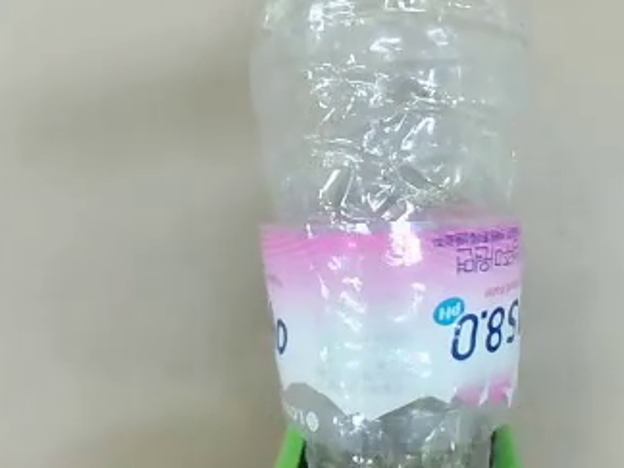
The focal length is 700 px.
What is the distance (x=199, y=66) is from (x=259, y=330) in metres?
0.064

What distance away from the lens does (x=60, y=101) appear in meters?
0.163

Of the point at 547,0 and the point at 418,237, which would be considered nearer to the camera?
the point at 418,237

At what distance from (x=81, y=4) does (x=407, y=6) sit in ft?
0.297

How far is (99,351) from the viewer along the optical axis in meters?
0.166

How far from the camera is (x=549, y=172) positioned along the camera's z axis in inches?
6.36

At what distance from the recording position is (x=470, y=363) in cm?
11.6

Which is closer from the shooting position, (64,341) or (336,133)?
(336,133)

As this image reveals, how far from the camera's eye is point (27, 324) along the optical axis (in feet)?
0.544

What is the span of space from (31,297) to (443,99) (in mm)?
113

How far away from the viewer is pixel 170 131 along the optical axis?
163 mm

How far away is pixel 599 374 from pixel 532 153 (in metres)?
0.059

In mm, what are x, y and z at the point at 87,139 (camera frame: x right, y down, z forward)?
(-55, -23, 163)

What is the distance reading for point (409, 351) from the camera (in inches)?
4.41

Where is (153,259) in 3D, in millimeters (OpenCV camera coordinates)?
(-38, 6, 164)

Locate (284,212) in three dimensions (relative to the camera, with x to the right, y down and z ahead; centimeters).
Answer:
(-0.5, -0.4, 12.1)

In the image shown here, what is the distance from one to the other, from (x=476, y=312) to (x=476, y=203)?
0.018m

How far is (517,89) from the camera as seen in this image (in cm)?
12.0

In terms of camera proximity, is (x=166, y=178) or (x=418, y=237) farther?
(x=166, y=178)

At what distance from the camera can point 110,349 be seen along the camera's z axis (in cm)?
16.6

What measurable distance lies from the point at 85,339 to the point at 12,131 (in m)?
0.055
